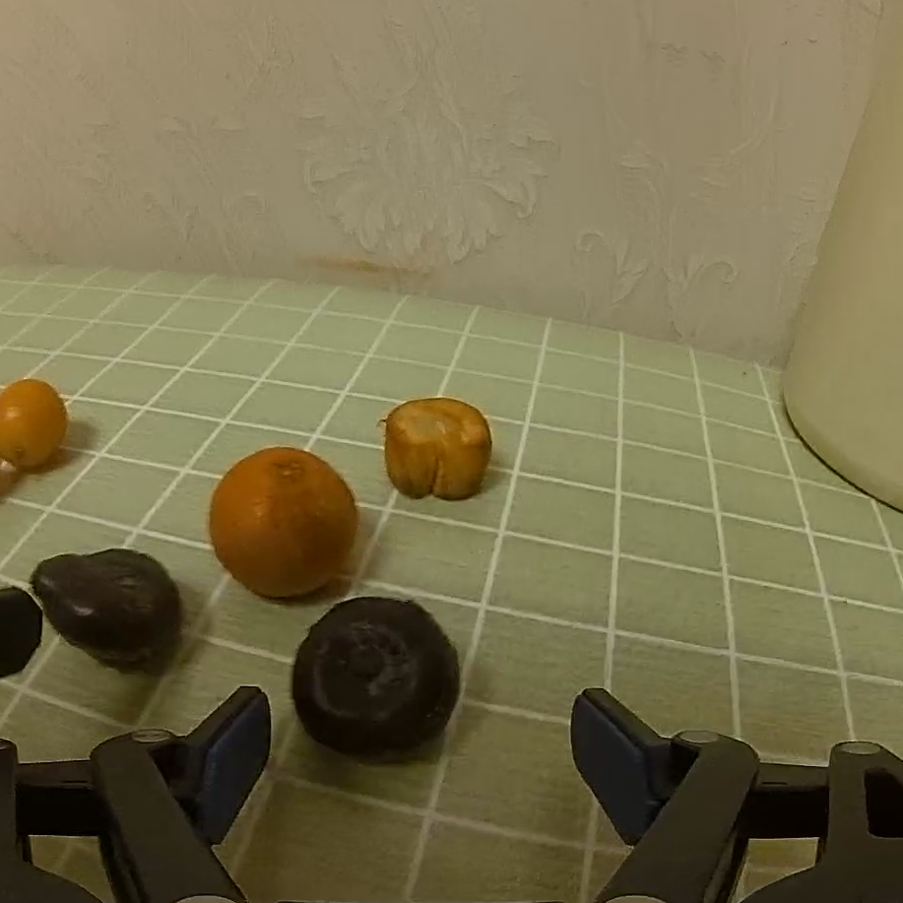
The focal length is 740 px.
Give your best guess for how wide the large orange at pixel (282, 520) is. 4.3 centimetres.
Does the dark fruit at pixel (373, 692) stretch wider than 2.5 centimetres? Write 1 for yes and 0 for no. 1
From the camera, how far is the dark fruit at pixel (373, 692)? 16.4 centimetres.
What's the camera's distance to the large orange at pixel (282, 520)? 19.5 centimetres.
